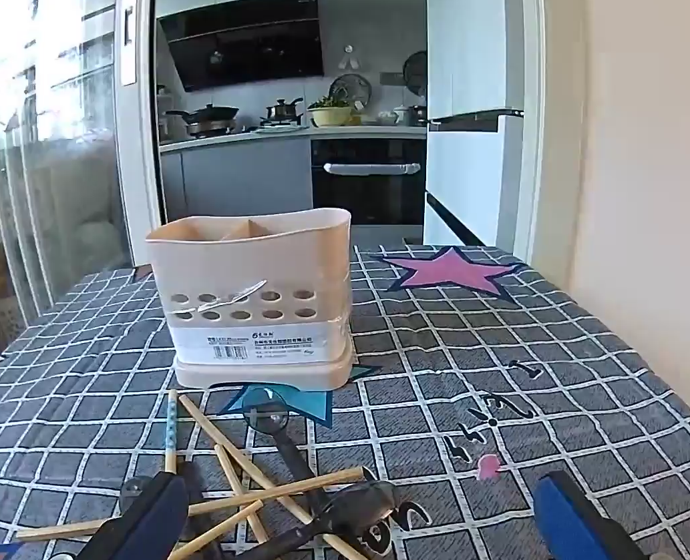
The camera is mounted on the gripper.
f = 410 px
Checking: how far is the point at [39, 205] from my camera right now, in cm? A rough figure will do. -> Somewhere near 67 centimetres.
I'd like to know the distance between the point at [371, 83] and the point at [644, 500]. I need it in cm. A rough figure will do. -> Just about 253 centimetres.
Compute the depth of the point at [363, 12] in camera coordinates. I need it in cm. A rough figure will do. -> 213 centimetres or so.
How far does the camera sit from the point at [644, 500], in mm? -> Its depth is about 183 millimetres.
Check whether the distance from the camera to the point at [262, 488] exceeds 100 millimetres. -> Yes
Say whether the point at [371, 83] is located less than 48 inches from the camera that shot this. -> No
